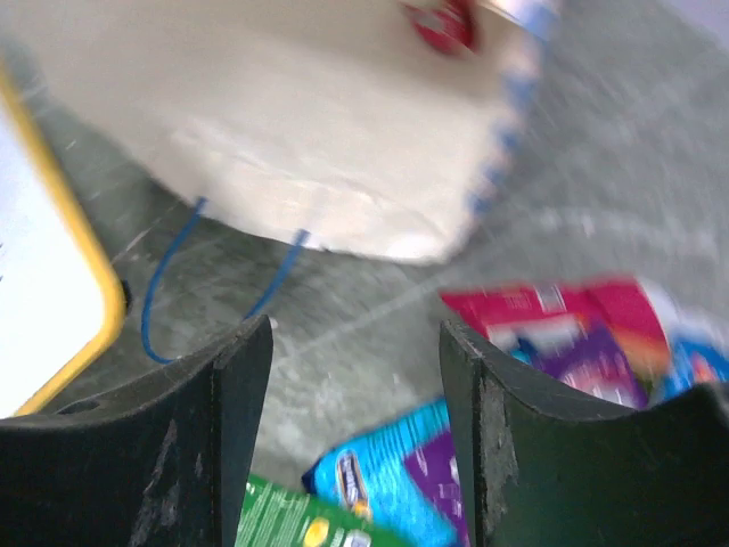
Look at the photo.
Question: If a cover slid in from the right edge of the image, would the green packet at (279, 517) be hidden after or before the purple packet at (431, 466)?
Answer: After.

Question: Would the green packet at (279, 517) survive a crop that discards everything to the left of the gripper?
Answer: No.

